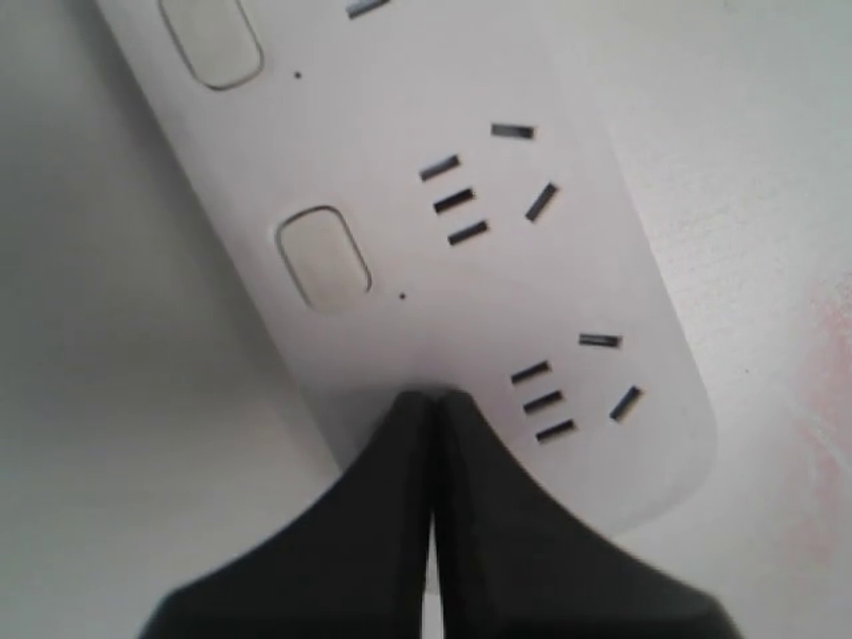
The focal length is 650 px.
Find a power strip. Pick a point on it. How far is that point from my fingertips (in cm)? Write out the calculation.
Where the fingertips would meet: at (433, 474), depth ≈ 12.0 cm
Power strip: at (421, 212), depth ≈ 11.4 cm
Ahead = object depth - fingertip depth = 11.4 - 12.0 = -0.6 cm
Right of the fingertips ≈ -0.2 cm
Down from the fingertips ≈ -4.7 cm
Distance = √(ahead² + right² + down²) = √((-0.6)² + (-0.2)² + (-4.7)²) = 4.7 cm
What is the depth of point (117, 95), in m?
0.119
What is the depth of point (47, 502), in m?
0.137
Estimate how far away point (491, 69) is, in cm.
11.0
